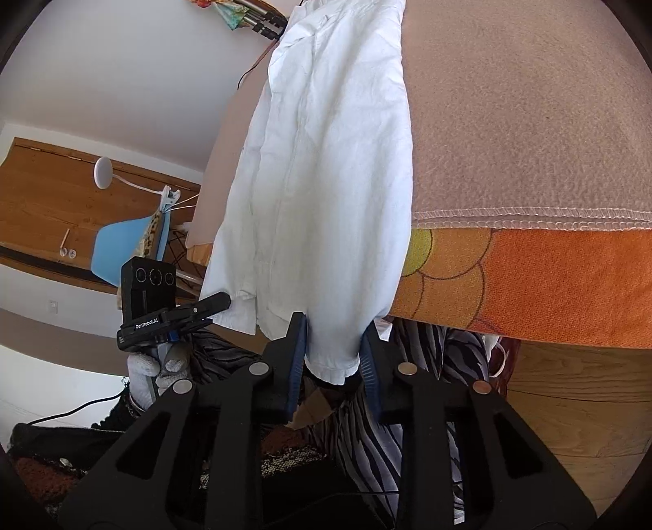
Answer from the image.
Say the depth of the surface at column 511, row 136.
7.8 centimeters

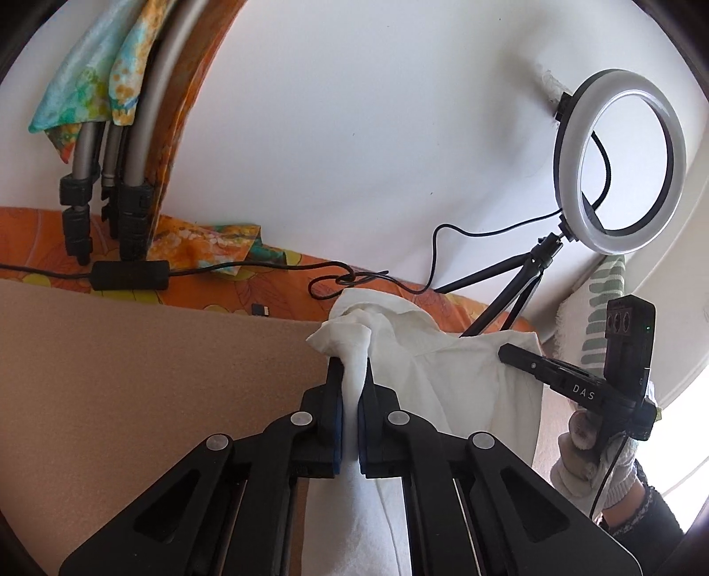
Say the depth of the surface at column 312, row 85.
17.2 centimeters

